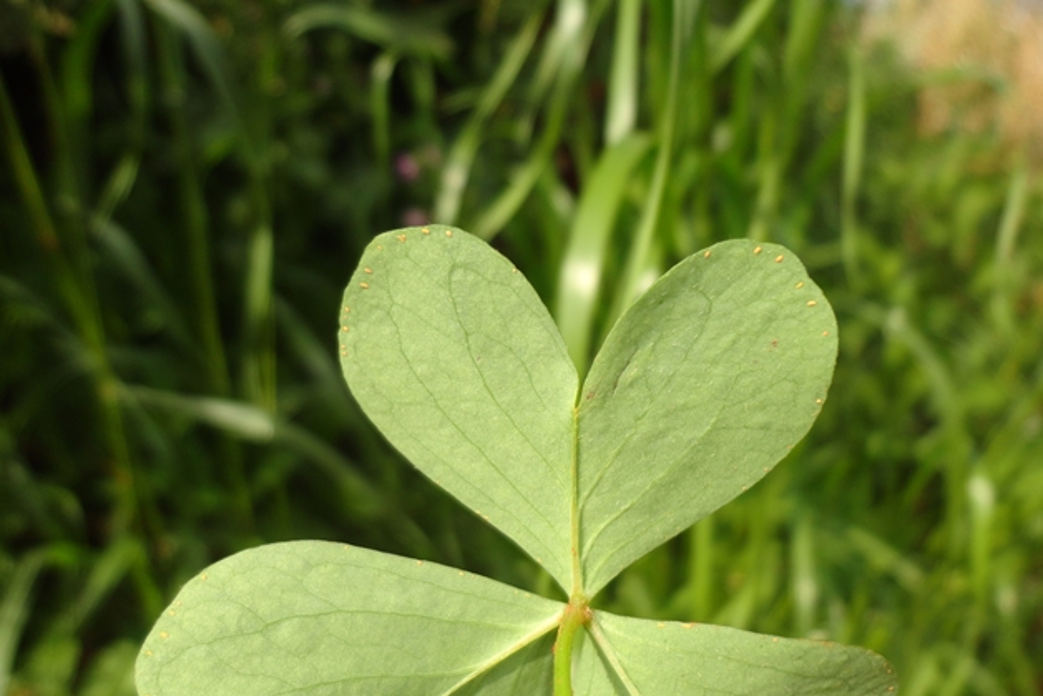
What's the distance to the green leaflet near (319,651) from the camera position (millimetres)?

~74 mm

